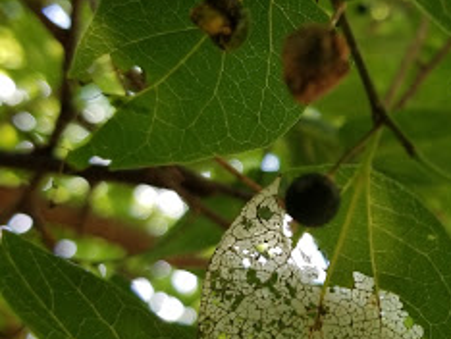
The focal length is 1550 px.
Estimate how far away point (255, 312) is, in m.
0.236
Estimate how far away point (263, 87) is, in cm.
24.3
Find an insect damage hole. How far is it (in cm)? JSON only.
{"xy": [309, 318], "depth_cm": 23.7}
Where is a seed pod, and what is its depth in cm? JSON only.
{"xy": [315, 62], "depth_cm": 20.2}
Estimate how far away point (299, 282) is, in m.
0.237
